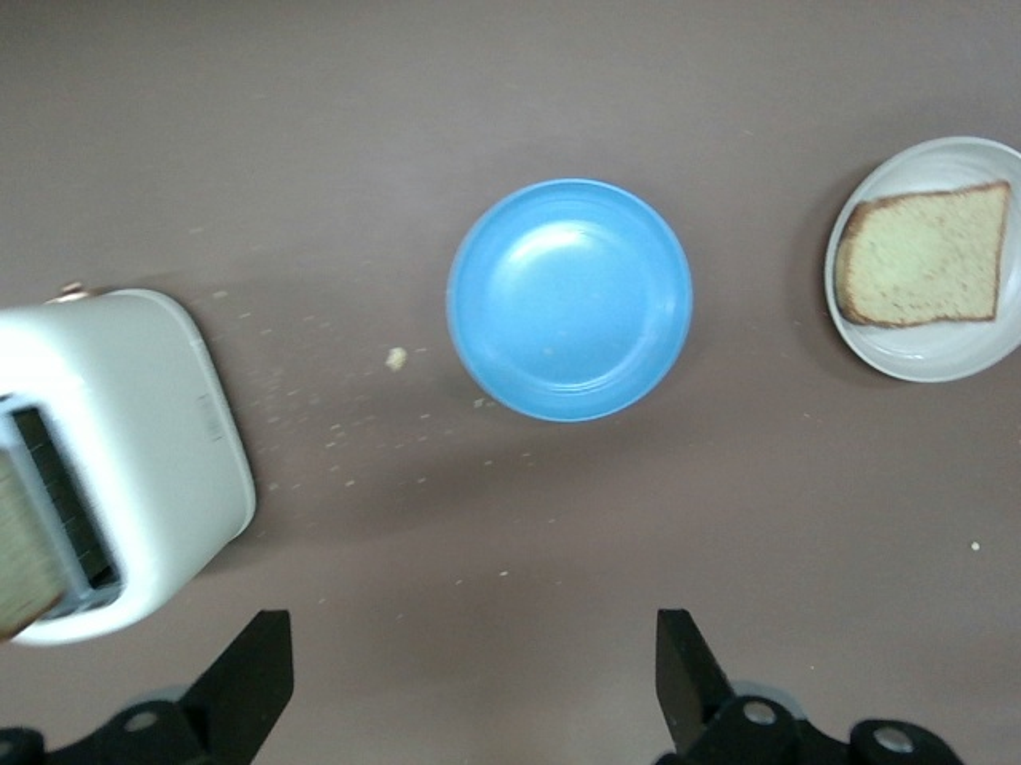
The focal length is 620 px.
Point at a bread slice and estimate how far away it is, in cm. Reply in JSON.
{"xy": [919, 255], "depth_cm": 50.3}
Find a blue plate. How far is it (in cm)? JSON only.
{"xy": [568, 290], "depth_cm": 52.3}
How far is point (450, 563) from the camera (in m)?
0.585
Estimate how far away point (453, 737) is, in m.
0.628
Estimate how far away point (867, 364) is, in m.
0.550
